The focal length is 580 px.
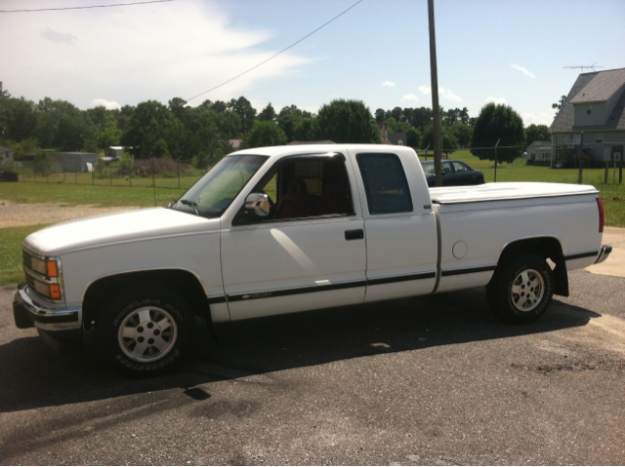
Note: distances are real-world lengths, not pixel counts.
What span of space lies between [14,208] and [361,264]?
76.4ft

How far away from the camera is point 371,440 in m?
3.77

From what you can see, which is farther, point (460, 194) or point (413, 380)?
point (460, 194)

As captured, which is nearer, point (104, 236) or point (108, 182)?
point (104, 236)

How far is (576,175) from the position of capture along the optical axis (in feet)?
120

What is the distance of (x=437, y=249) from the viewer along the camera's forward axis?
5.68 metres

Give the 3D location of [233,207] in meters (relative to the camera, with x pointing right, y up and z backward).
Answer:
(-0.68, 0.23, -4.98)

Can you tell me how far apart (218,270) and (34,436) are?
1.80m

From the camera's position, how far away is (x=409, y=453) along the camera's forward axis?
3.60 m

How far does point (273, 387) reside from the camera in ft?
15.3

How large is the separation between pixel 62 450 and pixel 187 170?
204ft

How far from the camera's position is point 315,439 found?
149 inches

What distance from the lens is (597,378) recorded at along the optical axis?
4770 mm

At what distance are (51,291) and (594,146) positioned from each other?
55.8m

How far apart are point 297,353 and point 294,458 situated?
6.39 feet

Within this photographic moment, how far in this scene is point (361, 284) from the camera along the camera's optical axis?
5410mm

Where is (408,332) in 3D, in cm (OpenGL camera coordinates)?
(101, -104, -607)

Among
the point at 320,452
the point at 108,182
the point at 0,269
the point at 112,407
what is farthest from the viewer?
the point at 108,182

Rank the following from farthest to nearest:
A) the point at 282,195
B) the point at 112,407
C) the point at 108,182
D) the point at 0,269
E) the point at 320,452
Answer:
the point at 108,182 > the point at 0,269 > the point at 282,195 > the point at 112,407 > the point at 320,452

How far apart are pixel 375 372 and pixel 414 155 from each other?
7.20 feet

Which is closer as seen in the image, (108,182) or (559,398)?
(559,398)

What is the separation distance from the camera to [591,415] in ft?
13.5

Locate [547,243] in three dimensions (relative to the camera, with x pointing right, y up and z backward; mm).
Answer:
(2574, -107, -6359)
